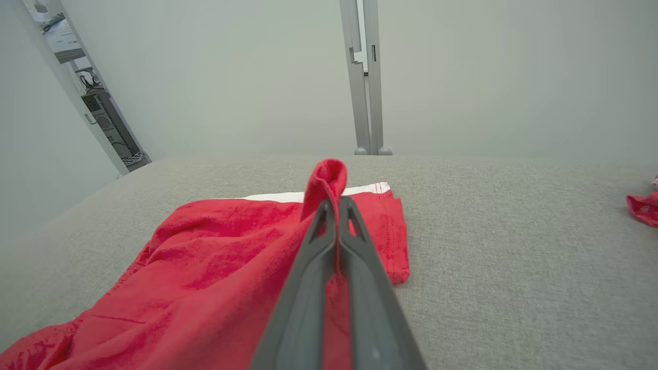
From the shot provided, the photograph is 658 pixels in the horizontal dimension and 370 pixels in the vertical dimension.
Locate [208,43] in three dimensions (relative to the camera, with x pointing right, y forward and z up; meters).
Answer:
(-0.339, 0.720, 0.403)

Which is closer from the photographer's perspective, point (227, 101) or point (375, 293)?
point (375, 293)

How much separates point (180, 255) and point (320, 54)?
0.577m

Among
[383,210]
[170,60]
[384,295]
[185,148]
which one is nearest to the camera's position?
[384,295]

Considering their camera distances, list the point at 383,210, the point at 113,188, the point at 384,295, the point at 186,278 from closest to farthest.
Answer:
the point at 384,295 < the point at 186,278 < the point at 383,210 < the point at 113,188

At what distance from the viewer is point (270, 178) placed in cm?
39.9

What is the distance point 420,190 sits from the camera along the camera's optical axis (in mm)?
310

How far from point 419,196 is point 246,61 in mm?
643

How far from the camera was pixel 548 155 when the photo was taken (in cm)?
57.7

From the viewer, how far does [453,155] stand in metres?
0.656

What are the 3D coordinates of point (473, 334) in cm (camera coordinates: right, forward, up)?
(9.9, 16.9, -10.2)

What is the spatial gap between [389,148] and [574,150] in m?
0.418

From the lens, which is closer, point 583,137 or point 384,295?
point 384,295

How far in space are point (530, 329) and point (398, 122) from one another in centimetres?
56.4

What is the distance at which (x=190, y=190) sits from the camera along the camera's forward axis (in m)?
0.405

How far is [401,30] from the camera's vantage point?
0.550m

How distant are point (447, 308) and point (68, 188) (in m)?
1.045

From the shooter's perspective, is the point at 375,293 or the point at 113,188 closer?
the point at 375,293

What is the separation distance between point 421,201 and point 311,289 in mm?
251

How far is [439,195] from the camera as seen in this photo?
0.297 m

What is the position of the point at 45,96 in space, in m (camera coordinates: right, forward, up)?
(-0.796, 0.679, 0.248)

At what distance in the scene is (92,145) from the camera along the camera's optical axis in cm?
80.1

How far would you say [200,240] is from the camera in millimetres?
233
